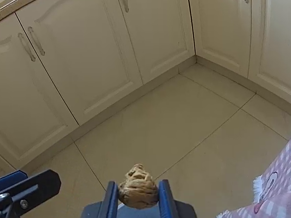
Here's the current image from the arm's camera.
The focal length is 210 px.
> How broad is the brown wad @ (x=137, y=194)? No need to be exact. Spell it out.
twenty-five millimetres
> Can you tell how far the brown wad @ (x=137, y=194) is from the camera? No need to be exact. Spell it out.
one hundred eighteen millimetres
